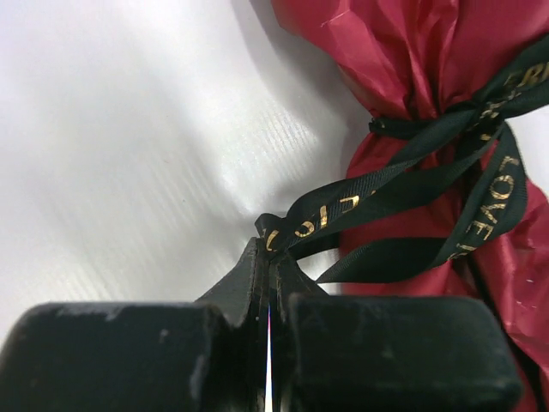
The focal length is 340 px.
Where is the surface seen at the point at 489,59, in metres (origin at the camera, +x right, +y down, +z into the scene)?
(0.090, -0.062, 0.140)

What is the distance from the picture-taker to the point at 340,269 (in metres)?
0.16

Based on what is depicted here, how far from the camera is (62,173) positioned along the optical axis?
0.16 metres

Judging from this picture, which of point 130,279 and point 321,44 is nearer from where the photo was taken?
point 321,44

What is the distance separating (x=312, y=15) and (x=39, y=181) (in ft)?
0.49

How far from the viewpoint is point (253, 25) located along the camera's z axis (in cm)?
18.2

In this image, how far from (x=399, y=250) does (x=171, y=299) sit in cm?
11.9

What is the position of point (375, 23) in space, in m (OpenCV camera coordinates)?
(0.044, -0.082, 0.148)

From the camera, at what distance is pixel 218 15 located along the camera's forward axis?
177 mm

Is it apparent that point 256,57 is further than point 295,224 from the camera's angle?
Yes

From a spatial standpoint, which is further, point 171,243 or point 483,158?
point 171,243

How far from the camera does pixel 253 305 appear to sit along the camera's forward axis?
7.9 cm

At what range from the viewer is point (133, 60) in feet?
0.55

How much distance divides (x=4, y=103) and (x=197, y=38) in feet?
0.31

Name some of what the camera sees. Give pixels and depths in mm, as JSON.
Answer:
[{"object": "black ribbon", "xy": [377, 184], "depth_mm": 137}]

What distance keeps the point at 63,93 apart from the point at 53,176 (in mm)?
40

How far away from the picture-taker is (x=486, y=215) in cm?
13.7

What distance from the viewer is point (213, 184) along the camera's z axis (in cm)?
18.2
